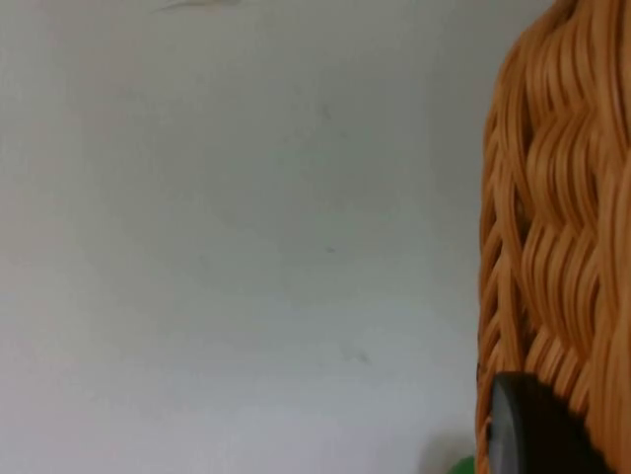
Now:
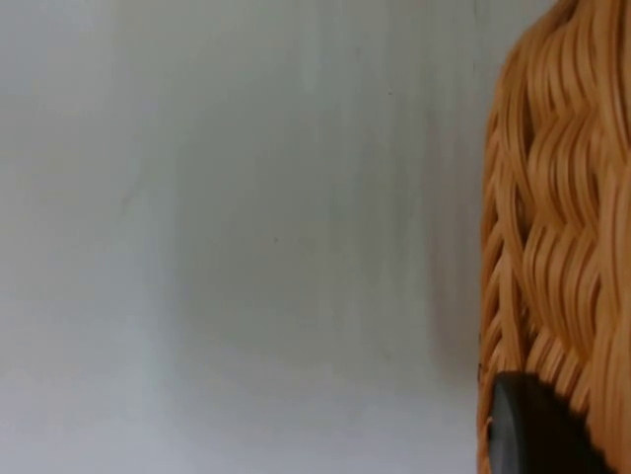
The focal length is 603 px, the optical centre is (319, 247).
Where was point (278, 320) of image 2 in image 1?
[114, 225]
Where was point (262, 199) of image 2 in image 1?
[105, 138]
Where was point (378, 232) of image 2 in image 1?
[198, 171]
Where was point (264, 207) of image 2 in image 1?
[107, 144]
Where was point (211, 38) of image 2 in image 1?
[73, 27]
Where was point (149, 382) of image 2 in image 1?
[11, 255]
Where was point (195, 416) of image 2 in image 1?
[45, 284]
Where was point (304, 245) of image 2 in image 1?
[137, 174]
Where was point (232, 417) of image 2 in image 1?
[73, 289]
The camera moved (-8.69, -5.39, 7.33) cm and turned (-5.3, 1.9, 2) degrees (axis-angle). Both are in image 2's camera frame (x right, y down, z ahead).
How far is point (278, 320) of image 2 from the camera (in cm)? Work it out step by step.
In image 1: (114, 225)
Lens distortion: small
Corrected for the turn = (114, 225) rotated by (5.3, -1.9, -2) degrees = (88, 176)
Parallax in x = 88 − 278 = -190 px
Pixels from centre = 88 − 319 = -231 px
Depth = (focal length × move right − pixels from centre × move ahead) ÷ parallax = (603 × (-8.69) − (-231) × 7.33) ÷ (-190) = (-5240.07 − (-1693.23)) ÷ (-190) = -3546.84 ÷ (-190) = 18.7 cm
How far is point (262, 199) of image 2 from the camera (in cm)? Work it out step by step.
In image 1: (105, 138)
Lens distortion: small
Corrected for the turn = (105, 138) rotated by (5.3, -1.9, -2) degrees = (73, 86)
Parallax in x = 73 − 262 = -189 px
Pixels from centre = 73 − 319 = -246 px
Depth = (focal length × move right − pixels from centre × move ahead) ÷ parallax = (603 × (-8.69) − (-246) × 7.33) ÷ (-189) = (-5240.07 − (-1803.18)) ÷ (-189) = -3436.89 ÷ (-189) = 18.2 cm
